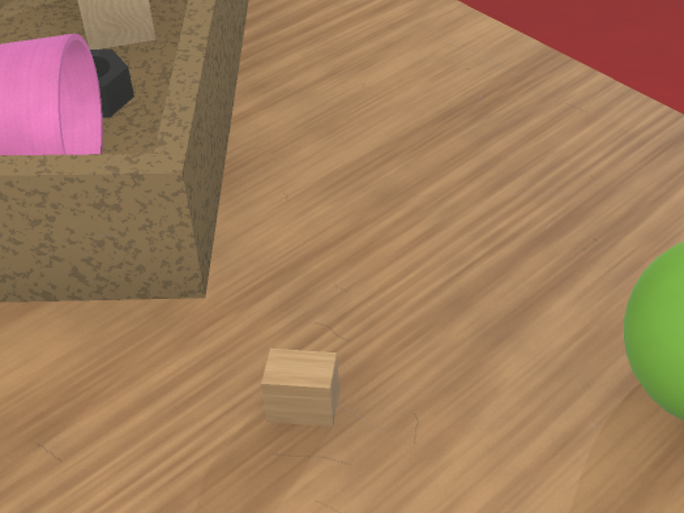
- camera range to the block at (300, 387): 42.9 cm.
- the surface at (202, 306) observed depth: 50.0 cm.
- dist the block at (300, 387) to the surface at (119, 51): 31.2 cm.
